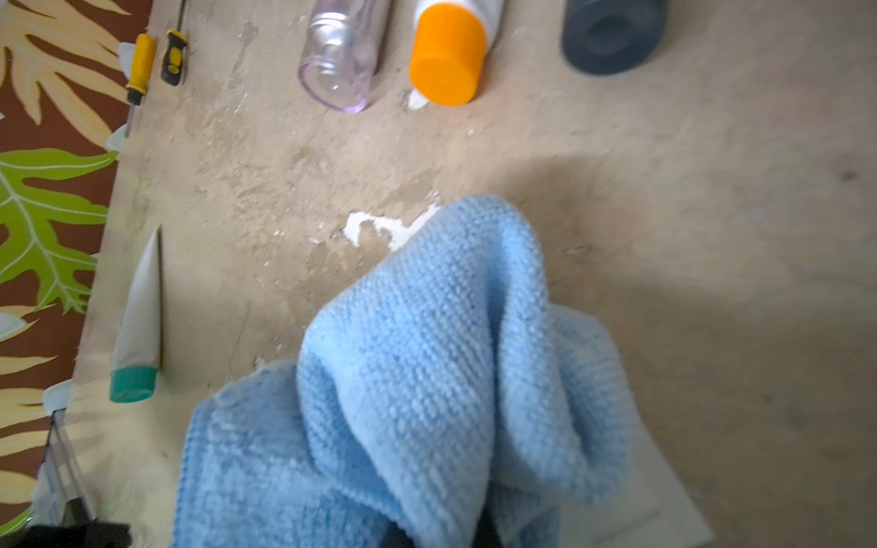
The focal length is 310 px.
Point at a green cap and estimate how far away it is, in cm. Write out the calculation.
Location: (132, 381)
Endpoints: (133, 365), (133, 402)
Apparent span = 402 − 365 = 37 px
Real span ≈ 2.9 cm
Depth = focal length × real span / apparent span = 310 × 2.9 / 37 = 24.3 cm
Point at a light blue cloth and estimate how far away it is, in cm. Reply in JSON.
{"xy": [415, 402], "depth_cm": 6.5}
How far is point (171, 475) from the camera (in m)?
0.243
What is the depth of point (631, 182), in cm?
9.6
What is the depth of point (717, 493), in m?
0.078
